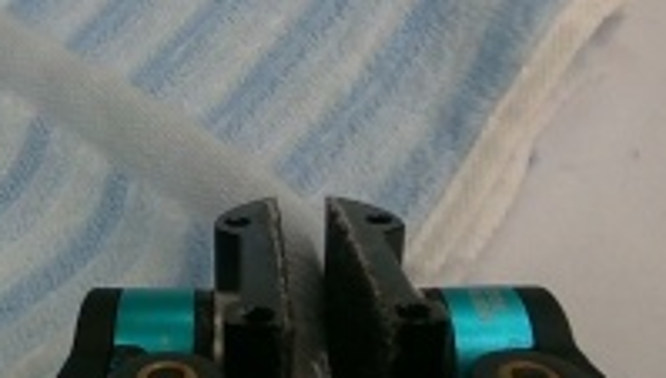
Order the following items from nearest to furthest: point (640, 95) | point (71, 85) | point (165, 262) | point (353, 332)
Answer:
point (353, 332) → point (165, 262) → point (71, 85) → point (640, 95)

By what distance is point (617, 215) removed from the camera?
14.3cm

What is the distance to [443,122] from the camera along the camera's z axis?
0.450 feet

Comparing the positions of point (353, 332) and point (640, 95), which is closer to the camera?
point (353, 332)

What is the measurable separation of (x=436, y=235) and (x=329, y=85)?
0.05 m

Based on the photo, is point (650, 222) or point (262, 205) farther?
point (650, 222)

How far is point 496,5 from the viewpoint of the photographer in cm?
15.5

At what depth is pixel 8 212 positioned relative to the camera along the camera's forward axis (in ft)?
0.39

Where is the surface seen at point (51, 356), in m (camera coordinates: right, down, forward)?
(-0.042, 0.025, 0.102)

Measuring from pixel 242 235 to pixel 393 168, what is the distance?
1.76 inches

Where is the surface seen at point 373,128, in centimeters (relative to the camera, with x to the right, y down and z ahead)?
(0.7, -1.1, 14.1)

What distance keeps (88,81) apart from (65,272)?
40mm

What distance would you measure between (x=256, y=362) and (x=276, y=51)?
9.8 centimetres

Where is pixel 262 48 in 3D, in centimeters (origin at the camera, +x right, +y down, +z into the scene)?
(-1.6, -3.0, 16.0)

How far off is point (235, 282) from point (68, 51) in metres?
0.07

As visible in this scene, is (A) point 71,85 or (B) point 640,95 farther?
(B) point 640,95

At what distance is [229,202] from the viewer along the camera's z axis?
11.6 centimetres

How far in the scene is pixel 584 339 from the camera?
13.0 centimetres

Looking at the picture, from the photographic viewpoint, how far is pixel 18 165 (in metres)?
0.13

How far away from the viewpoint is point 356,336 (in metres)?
0.09

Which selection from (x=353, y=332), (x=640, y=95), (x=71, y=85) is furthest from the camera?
(x=640, y=95)

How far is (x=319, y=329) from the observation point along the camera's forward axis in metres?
0.10

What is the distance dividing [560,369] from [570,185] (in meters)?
0.08
